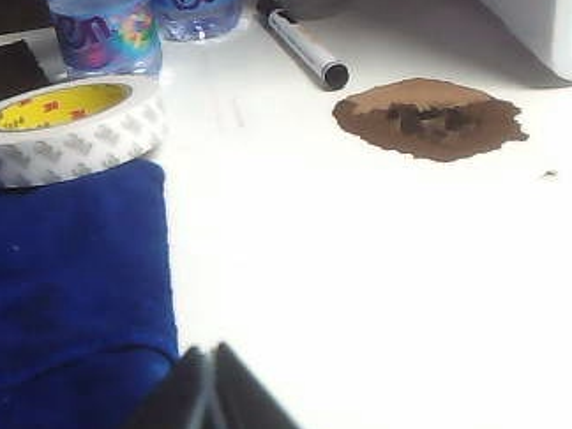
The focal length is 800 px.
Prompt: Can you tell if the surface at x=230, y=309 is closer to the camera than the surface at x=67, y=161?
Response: yes

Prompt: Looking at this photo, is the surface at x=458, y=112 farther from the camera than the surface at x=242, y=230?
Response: yes

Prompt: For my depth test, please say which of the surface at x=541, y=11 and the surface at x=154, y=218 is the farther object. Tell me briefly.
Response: The farther one is the surface at x=541, y=11.

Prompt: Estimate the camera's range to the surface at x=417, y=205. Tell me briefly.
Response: It's about 39.3 cm away.

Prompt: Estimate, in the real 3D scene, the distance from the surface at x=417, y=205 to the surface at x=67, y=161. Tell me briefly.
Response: About 17.8 cm, straight-line.

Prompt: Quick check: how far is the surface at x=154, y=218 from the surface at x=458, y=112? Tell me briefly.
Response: Estimated: 18.7 cm.

